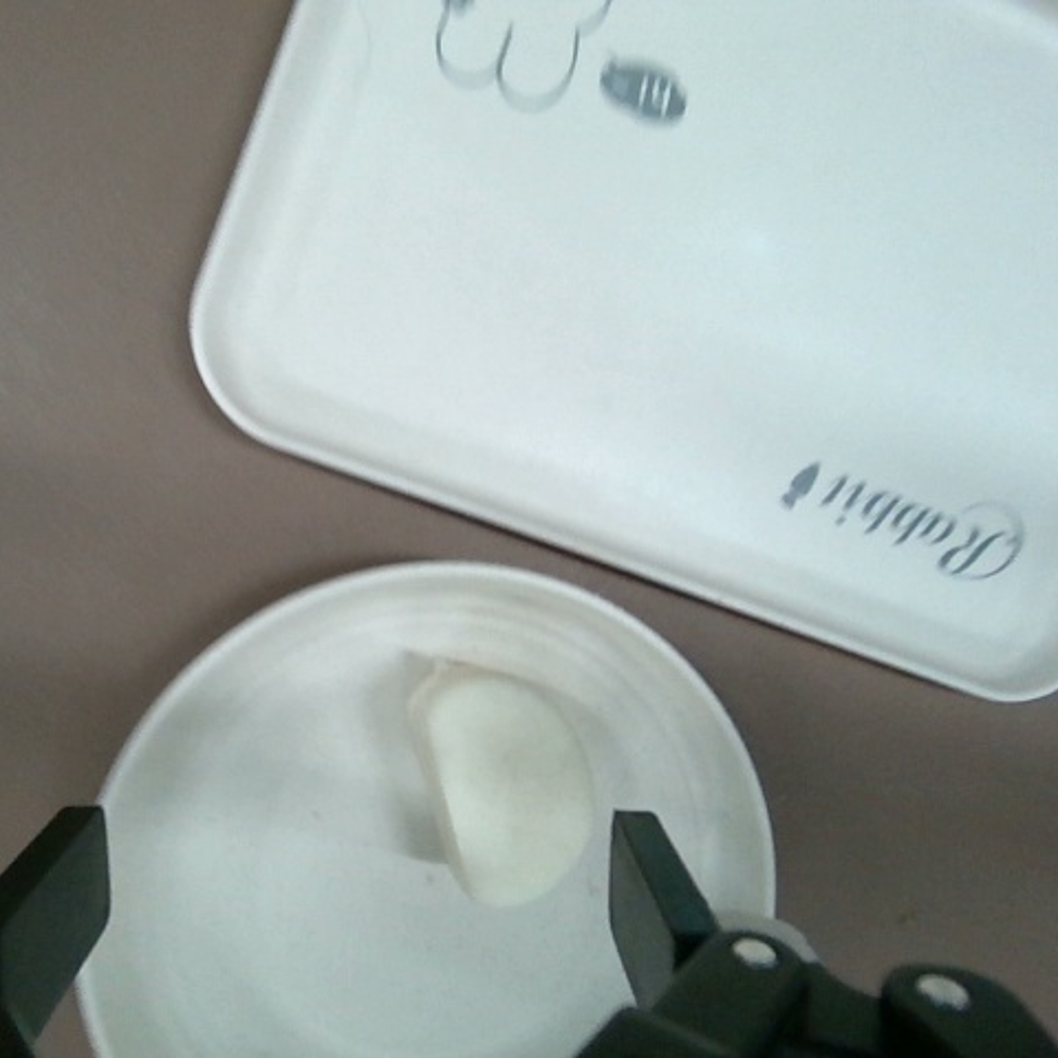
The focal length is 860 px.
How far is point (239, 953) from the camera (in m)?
0.250
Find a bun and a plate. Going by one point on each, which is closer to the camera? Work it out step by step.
Bun: at (501, 776), depth ~ 22.3 cm
Plate: at (250, 882), depth ~ 25.0 cm
Compare the depths: 22.3 < 25.0
Closer to the camera: bun
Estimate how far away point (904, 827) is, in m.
0.283
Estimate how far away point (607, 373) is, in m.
0.259
